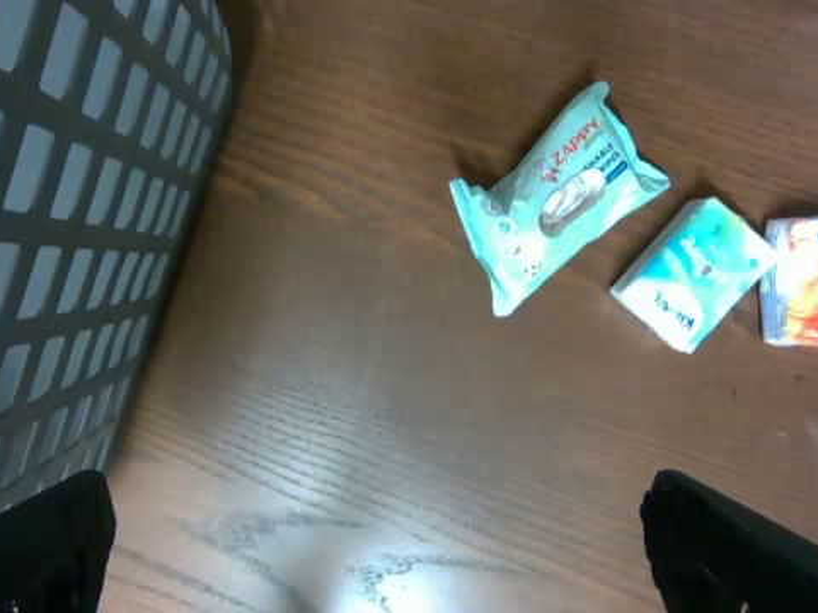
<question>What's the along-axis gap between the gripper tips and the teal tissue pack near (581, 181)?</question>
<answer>8.9in</answer>
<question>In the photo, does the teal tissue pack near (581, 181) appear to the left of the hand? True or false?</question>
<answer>False</answer>
